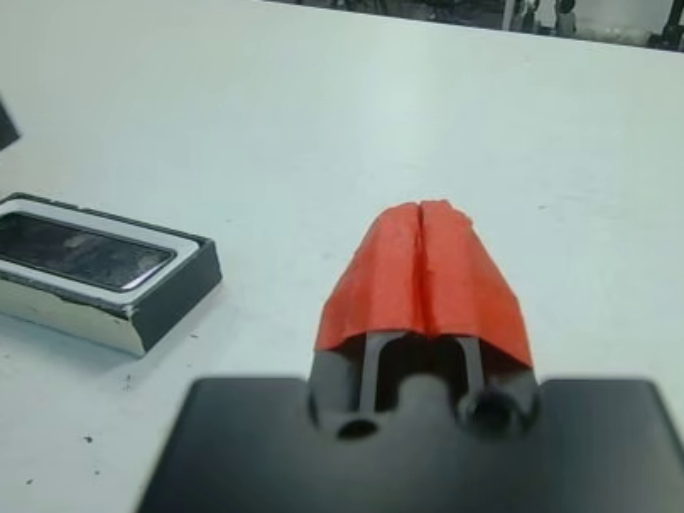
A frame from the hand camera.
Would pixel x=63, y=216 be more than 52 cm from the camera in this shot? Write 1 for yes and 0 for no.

0

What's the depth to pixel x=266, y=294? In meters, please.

0.219

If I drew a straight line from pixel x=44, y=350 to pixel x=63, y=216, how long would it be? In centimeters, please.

6.2

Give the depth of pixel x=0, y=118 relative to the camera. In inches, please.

10.5

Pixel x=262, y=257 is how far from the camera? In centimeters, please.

24.1

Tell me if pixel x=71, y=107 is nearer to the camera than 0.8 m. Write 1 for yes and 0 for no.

1

